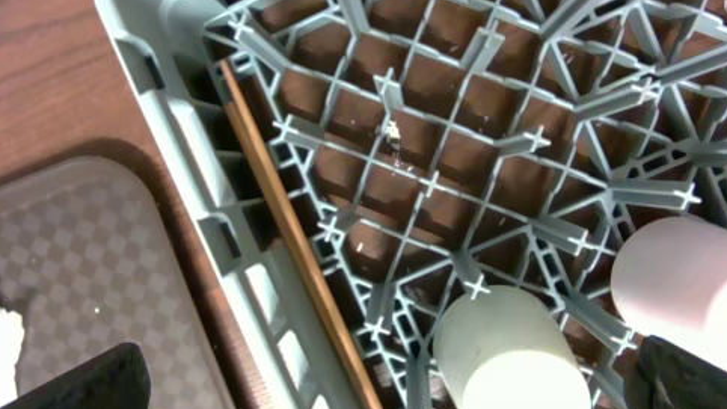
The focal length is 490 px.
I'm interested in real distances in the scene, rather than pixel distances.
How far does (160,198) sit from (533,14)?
274 millimetres

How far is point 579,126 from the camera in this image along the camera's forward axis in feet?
0.970

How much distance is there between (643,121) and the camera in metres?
0.295

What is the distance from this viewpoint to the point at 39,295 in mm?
353

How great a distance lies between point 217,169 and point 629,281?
0.241 metres

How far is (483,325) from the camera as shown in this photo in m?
0.250

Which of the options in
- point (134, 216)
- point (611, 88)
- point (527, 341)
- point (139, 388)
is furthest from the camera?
point (134, 216)

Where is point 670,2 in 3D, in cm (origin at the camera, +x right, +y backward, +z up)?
(18.7, -28.8, 12.3)

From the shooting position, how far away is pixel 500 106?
31.4 centimetres

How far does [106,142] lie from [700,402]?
1.198 feet

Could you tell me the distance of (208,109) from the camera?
0.291 meters

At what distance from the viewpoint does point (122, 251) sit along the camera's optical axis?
344mm

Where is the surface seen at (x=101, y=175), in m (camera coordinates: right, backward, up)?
(-0.180, -0.341, 0.020)

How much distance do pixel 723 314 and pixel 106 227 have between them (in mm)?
365

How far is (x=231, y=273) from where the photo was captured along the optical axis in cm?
23.8

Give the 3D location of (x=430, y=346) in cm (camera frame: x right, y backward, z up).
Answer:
(4.4, -31.7, -9.2)

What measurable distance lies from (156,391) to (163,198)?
0.447ft

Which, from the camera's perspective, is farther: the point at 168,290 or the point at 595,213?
the point at 168,290

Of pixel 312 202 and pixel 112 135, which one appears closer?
pixel 312 202

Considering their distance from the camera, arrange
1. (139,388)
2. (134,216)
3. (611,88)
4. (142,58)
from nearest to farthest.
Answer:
(139,388) → (142,58) → (611,88) → (134,216)

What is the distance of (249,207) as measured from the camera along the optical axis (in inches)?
11.47
